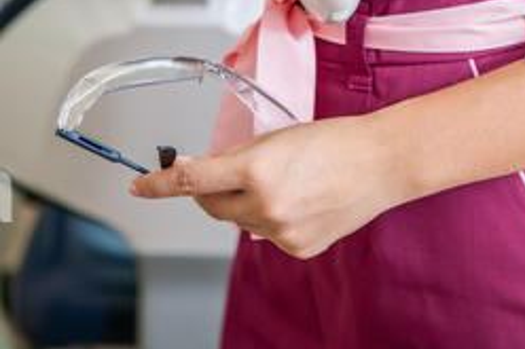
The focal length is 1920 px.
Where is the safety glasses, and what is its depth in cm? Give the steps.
Pixel: (151, 79)
Endpoints: (60, 111), (252, 81)
Size in pixels = √((252 - 60)² + (111 - 81)²) = 194 px
Real size ≈ 13.5 cm
Depth = focal length × real size / size in pixels = 1920 × 13.5 / 194 = 133.6 cm
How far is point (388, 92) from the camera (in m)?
1.329
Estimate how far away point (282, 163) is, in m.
1.234
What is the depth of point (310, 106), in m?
1.362
